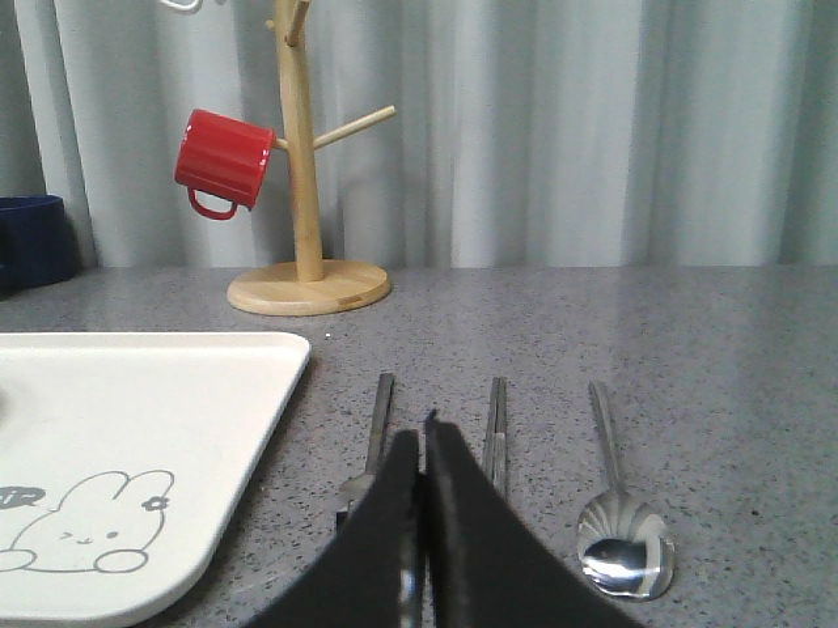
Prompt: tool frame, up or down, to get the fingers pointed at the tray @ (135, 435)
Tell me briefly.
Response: You'd move down.

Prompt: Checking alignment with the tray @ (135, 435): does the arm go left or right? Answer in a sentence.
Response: Compared with the jaws, the tray @ (135, 435) is off to the left.

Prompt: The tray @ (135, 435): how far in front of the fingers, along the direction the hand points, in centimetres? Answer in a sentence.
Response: Along the gripper's pointing direction, the tray @ (135, 435) lies ahead of the fingertips by 20.8 cm.

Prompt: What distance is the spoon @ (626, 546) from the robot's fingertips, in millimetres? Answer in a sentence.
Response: The straight-line distance between the gripper tips and the spoon @ (626, 546) is 171 mm.

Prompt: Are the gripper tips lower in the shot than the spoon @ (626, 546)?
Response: No.

